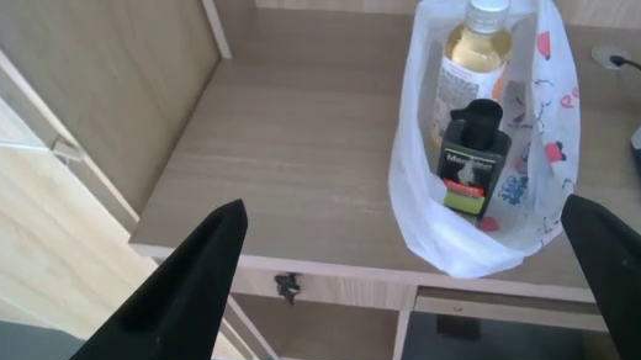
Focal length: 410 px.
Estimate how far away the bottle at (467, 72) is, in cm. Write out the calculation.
Actual size: about 6.6 cm
Edge pixels: (441, 66), (503, 81)
Size in the image = sqrt((503 - 441)^2 + (81 - 66)^2) = 64 px
Depth = focal length * actual size / size in the image = 410 * 6.6 / 64 = 42.3 cm
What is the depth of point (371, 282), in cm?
49.8
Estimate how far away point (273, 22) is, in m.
0.693
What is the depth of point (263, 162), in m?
0.515
